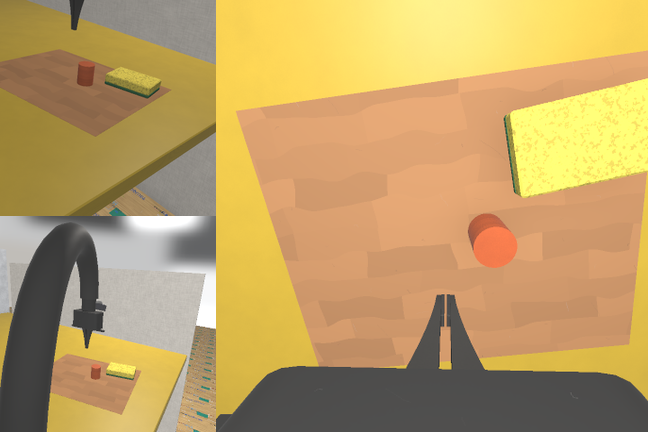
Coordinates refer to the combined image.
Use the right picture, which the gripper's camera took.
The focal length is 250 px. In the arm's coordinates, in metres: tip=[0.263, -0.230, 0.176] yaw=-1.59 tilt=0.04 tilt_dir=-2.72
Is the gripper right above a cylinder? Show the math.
Cylinder: pixel (491, 241)
Going straight down, the gripper lands at: (444, 238)
Offset right in the picture ≈ 0.037 m
Offset up in the picture ≈ 0.013 m
Picture right, in the arm's axes = (cos(yaw), sin(yaw)) = (cos(-1.59), sin(-1.59)) = (-0.019, -1.000)
Picture up, in the arm's axes = (-sin(yaw), cos(yaw)) = (1.000, -0.019)
Move = offset right * picture right + offset up * picture up = 0.037 * (-0.019, -1.000) + 0.013 * (1.000, -0.019) = (0.012, -0.037) m
Target = tip + move = (0.263, -0.230) + (0.012, -0.037) = (0.275, -0.267) m
Distance to move = sqrt(0.012^2 + (-0.037)^2) = 0.039 m
Lined up (within 0.02 m)? 0.039 >= 0.02, so no
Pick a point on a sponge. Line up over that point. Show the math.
Sponge: pixel (581, 139)
Going straight down, the gripper lands at: (444, 238)
Offset right in the picture ≈ 0.105 m
Offset up in the picture ≈ 0.090 m
Picture right, in the arm's axes = (cos(yaw), sin(yaw)) = (cos(-1.59), sin(-1.59)) = (-0.019, -1.000)
Picture up, in the arm's axes = (-sin(yaw), cos(yaw)) = (1.000, -0.019)
Move = offset right * picture right + offset up * picture up = 0.105 * (-0.019, -1.000) + 0.090 * (1.000, -0.019) = (0.088, -0.107) m
Target = tip + move = (0.263, -0.230) + (0.088, -0.107) = (0.351, -0.337) m
Distance to move = sqrt(0.088^2 + (-0.107)^2) = 0.139 m
Lined up already (within 0.02 m)? 0.139 >= 0.02, so no
